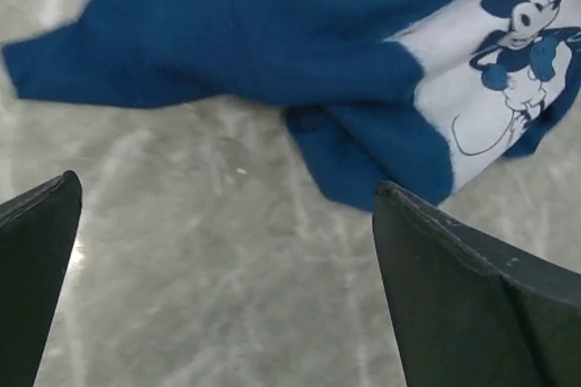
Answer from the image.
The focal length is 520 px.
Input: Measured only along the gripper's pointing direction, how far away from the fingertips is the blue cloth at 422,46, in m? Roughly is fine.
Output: approximately 0.17m
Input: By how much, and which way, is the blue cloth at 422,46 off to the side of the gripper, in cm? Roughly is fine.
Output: 12cm right
